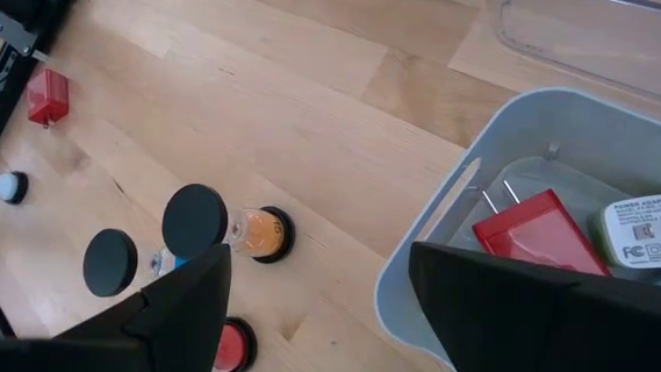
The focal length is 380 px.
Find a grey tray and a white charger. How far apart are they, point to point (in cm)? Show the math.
Grey tray: pixel (394, 293), depth ≈ 19.7 cm
White charger: pixel (634, 226), depth ≈ 17.4 cm
Offset across the image ≈ 11.3 cm
Depth offset = 19.7 − 17.4 = 2.3 cm
Straight-line distance = √(offset across the image² + depth offset²) = √(11.3² + 2.3²) = 11.5 cm
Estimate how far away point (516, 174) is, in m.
0.235
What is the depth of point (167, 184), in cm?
37.8
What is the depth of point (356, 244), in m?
0.278
